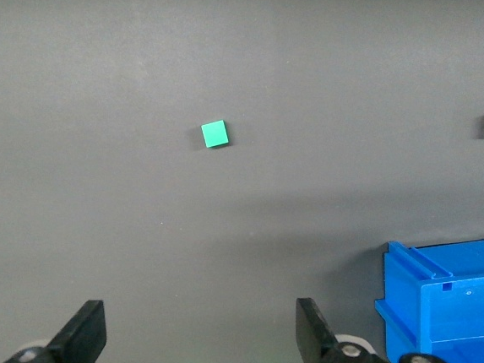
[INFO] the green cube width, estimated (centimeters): 3.6
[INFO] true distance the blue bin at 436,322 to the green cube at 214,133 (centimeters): 54.6
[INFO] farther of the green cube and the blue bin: blue bin
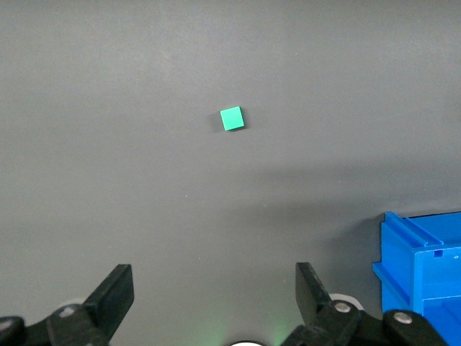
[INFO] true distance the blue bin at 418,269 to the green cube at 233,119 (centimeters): 39.4
